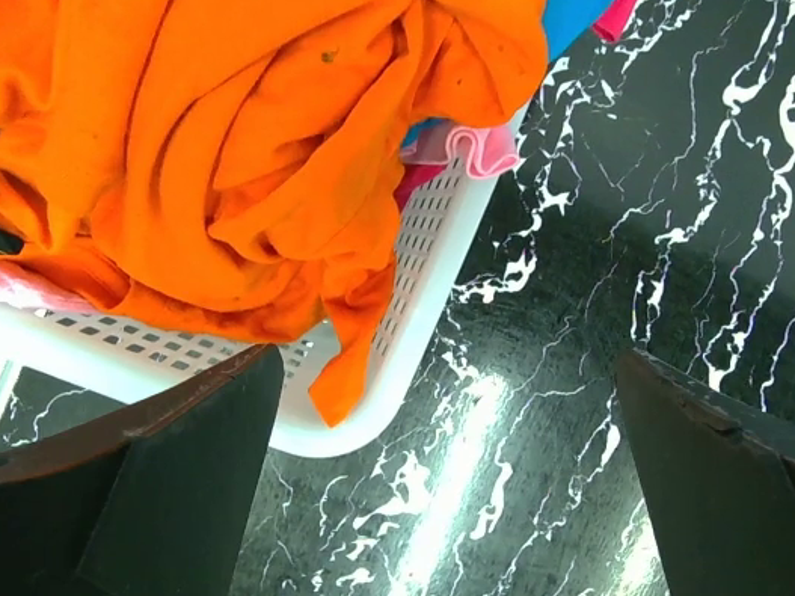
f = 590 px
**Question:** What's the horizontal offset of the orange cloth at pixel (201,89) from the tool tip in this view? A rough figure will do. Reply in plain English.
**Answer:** Something like 8 centimeters to the left.

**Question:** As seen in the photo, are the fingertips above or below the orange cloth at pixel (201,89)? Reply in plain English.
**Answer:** The fingertips appear below the orange cloth at pixel (201,89) in the photo.

